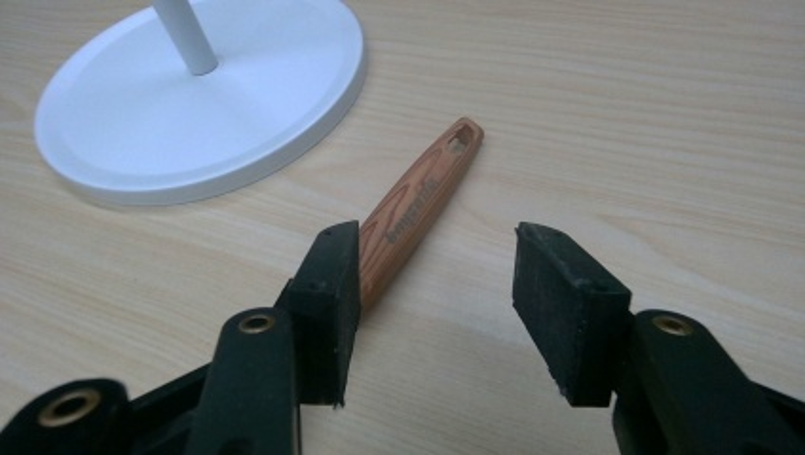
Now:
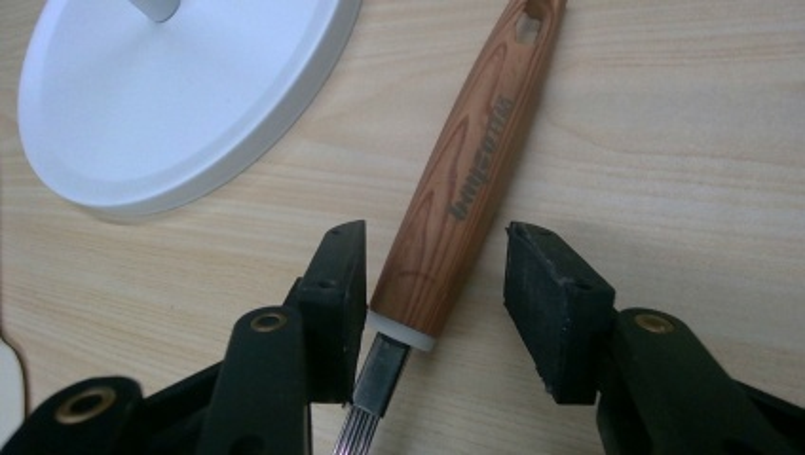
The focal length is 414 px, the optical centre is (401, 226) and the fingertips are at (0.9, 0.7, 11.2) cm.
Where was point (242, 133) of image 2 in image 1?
[242, 162]
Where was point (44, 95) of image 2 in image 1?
[70, 97]
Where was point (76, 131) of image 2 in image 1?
[93, 130]
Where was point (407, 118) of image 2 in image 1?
[366, 183]
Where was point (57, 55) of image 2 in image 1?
[95, 73]
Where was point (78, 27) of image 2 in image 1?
[122, 58]
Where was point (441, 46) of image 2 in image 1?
[400, 144]
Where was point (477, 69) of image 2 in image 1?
[420, 160]
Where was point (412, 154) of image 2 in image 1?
[364, 206]
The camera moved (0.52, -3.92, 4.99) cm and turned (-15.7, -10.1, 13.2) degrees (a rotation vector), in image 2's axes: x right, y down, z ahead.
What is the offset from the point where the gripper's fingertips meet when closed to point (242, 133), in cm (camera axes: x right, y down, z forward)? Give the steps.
In image 1: (242, 162)
Lens distortion: small
Corrected for the turn = (242, 162) rotated by (15.7, 10.1, -13.2) degrees = (289, 77)
Disparity in y = 77 - 133 = -56 px
Pixels from centre = 77 - 226 = -149 px
Depth = (focal length * move down - pixels from centre * move ahead) / disparity = (414 * (-3.92) - (-149) * 4.99) / (-56) = (-1622.88 - (-743.51)) / (-56) = -879.37 / (-56) = 15.7 cm
Right of the camera = (x - centre x) * depth / focal length = (242 - 401) * 15.7 / 414 = -6.0 cm
Down from the camera = (y - centre y) * depth / focal length = (133 - 226) * 15.7 / 414 = -3.5 cm
Offset = (right, down, depth) - fingertips = (-6.0, -3.5, 15.7) - (0.9, 0.7, 11.2) = (-6.9, -4.2, 4.5) cm
Between the fingers? no
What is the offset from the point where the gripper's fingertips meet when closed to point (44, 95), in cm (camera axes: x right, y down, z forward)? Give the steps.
In image 1: (70, 97)
Lens distortion: small
Corrected for the turn = (70, 97) rotated by (15.7, 10.1, -13.2) degrees = (119, 58)
Disparity in x = 119 - 44 = 75 px
Pixels from centre = 119 - 401 = -282 px
Depth = (focal length * move right - pixels from centre * move ahead) / disparity = (414 * 0.52 - (-282) * 4.99) / 75 = (215.28 - (-1407.18)) / 75 = 1622.46 / 75 = 21.6 cm
Right of the camera ≈ -18.8 cm
Down from the camera ≈ -6.9 cm
Offset = (right, down, depth) - fingertips = (-18.8, -6.9, 21.6) - (0.9, 0.7, 11.2) = (-19.7, -7.6, 10.4) cm
Between the fingers? no
